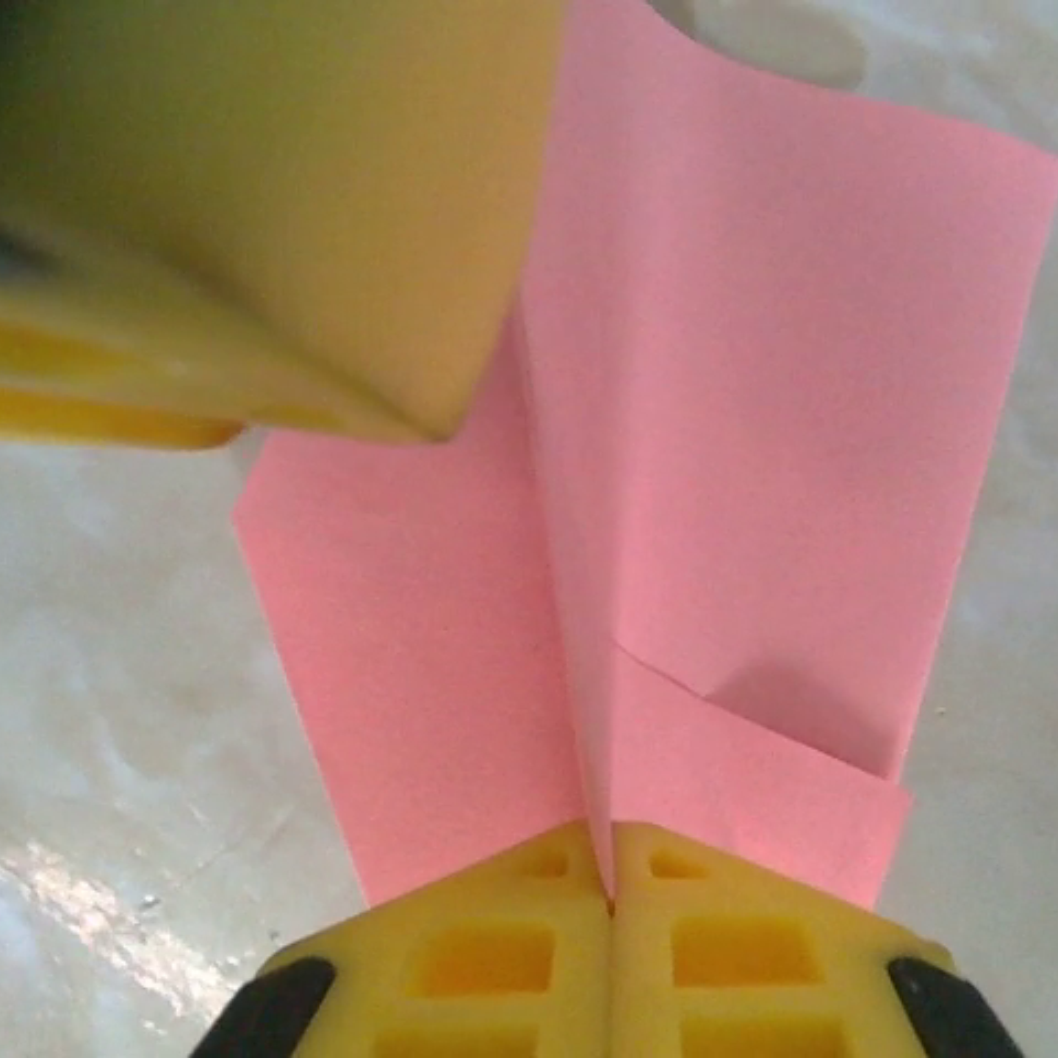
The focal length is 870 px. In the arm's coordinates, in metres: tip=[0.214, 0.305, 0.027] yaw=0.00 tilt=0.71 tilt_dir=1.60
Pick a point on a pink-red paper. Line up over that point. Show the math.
Pink-red paper: pixel (651, 600)
Where the gripper would land: (608, 849)
Error right in the picture ≈ 0.007 m
Error up in the picture ≈ 0.033 m
Picture right, in the arm's axes = (cos(yaw), sin(yaw)) = (cos(0.00), sin(0.00)) = (1.000, 0.000)
Picture up, in the arm's axes = (-sin(yaw), cos(yaw)) = (0.000, 1.000)
Move = error right × picture right + error up × picture up = 0.007 × (1.000, 0.000) + 0.033 × (0.000, 1.000) = (0.007, 0.033) m
New position = tip + move = (0.214, 0.305) + (0.007, 0.033) = (0.221, 0.338) m
Distance to move = √(0.007² + 0.033²) = 0.034 m
Lined up before the move (within 0.02 m)? 0.034 ≥ 0.02, so no
